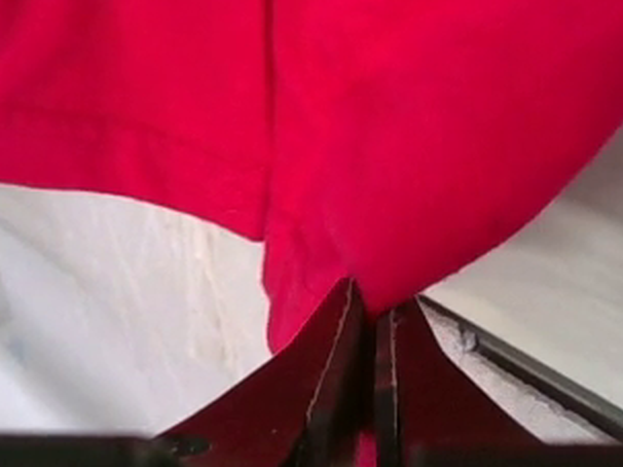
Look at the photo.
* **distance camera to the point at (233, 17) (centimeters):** 19.2
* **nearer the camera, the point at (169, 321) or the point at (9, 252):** point at (169, 321)
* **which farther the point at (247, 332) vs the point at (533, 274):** point at (247, 332)
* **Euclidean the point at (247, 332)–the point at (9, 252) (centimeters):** 19.4
